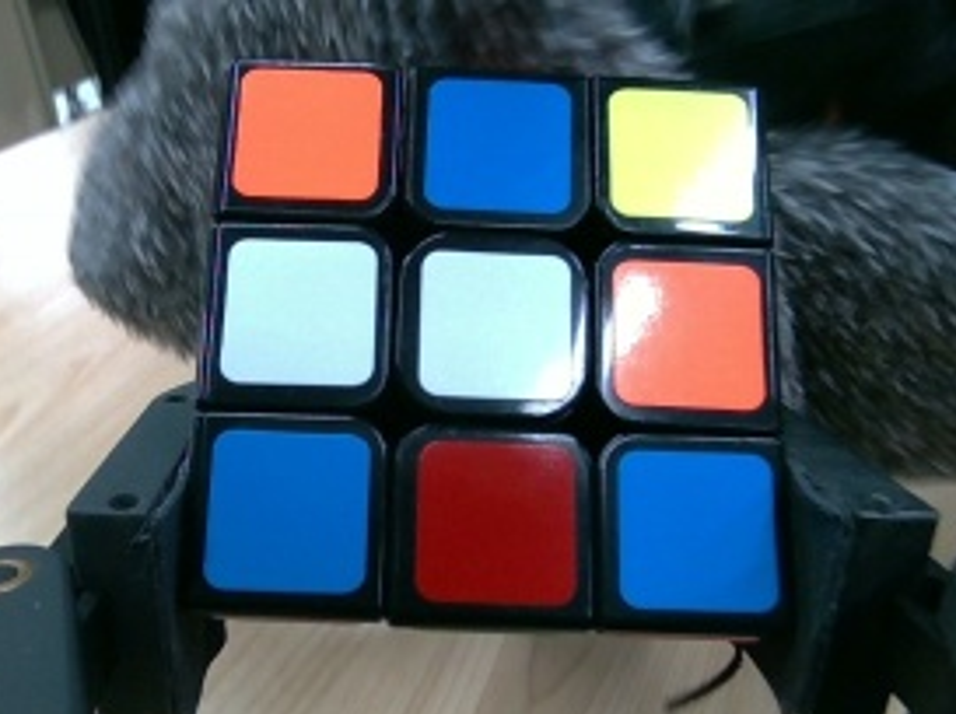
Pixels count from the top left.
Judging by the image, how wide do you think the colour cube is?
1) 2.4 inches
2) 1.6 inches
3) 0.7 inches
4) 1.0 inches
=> 1
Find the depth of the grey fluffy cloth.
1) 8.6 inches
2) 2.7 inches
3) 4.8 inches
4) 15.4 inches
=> 3
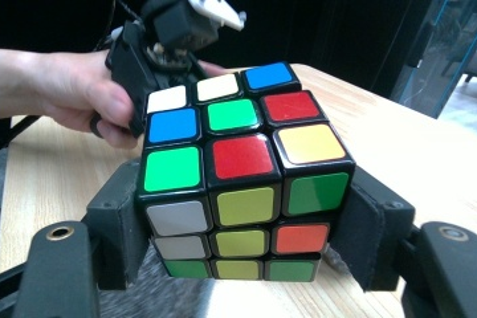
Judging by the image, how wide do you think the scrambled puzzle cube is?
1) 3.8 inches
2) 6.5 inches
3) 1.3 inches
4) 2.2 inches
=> 4
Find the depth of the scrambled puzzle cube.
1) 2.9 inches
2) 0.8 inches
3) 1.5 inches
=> 1
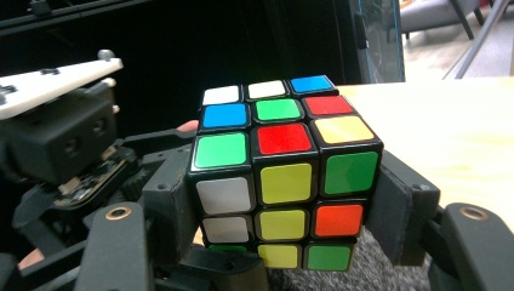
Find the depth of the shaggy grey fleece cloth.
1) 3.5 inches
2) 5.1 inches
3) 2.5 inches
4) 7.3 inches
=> 4
